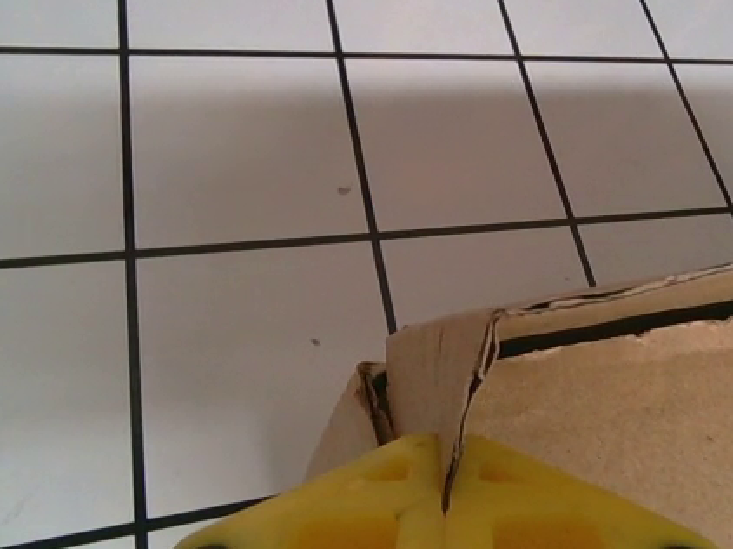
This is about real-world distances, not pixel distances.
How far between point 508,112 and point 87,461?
9.58 inches

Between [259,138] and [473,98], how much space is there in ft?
0.366

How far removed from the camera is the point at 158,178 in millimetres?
294

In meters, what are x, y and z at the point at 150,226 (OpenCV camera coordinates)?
(-0.087, -0.020, 0.285)

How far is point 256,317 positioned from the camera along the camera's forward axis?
0.916 feet

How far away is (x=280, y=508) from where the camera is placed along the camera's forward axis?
74 mm

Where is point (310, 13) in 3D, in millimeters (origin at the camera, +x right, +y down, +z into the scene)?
(-29, -133, 344)

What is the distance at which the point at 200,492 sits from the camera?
25.1cm

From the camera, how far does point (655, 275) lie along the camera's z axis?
1.064ft

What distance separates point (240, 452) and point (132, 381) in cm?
4.7

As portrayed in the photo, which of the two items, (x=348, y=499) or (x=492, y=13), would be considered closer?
(x=348, y=499)

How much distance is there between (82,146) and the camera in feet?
0.957

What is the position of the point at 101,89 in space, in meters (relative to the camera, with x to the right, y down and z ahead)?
(-0.115, -0.081, 0.304)

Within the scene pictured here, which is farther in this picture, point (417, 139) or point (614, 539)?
point (417, 139)

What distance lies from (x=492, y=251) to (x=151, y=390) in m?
0.154

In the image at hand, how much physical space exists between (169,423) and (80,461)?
0.099ft

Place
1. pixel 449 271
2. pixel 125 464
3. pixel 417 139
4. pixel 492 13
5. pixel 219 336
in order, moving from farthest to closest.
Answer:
pixel 492 13, pixel 417 139, pixel 449 271, pixel 219 336, pixel 125 464

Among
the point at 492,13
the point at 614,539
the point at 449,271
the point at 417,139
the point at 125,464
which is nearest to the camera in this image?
the point at 614,539

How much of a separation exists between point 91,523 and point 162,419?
0.128 ft

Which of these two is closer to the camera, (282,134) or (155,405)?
(155,405)

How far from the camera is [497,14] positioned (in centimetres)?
37.1

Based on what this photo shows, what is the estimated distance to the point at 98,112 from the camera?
0.982 feet

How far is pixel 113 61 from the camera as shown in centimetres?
31.0
